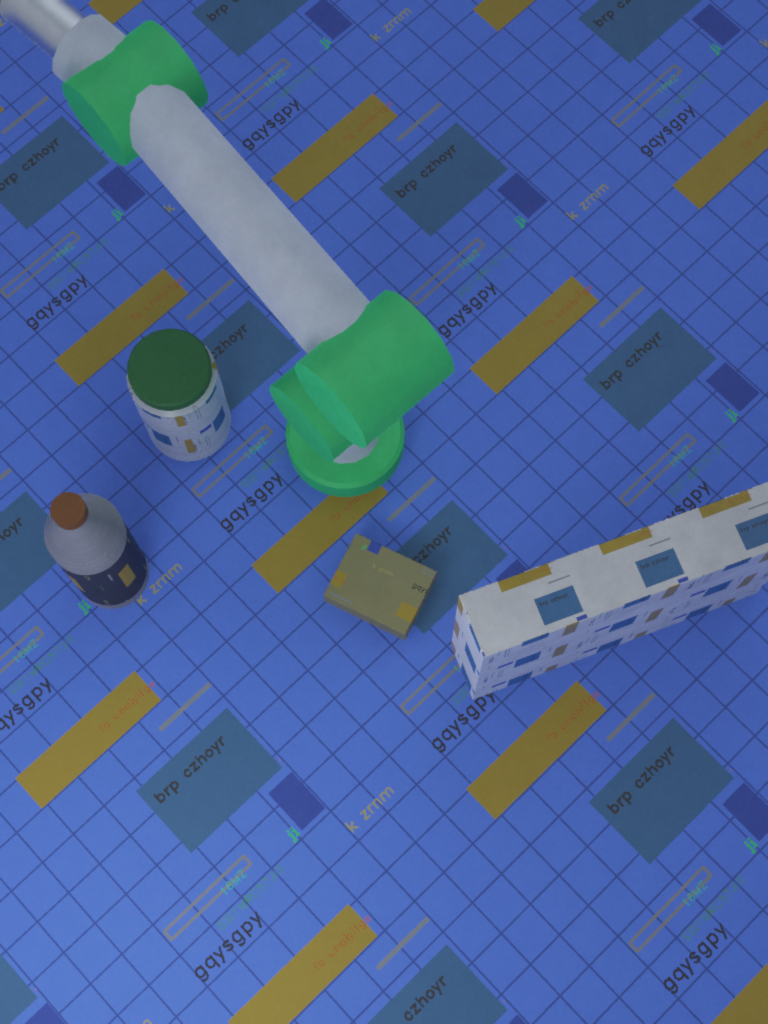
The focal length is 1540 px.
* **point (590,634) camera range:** 4.5 ft
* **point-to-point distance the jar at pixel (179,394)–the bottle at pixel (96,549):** 0.5 ft
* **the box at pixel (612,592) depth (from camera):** 4.2 ft
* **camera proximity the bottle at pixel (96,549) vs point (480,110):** The bottle at pixel (96,549)
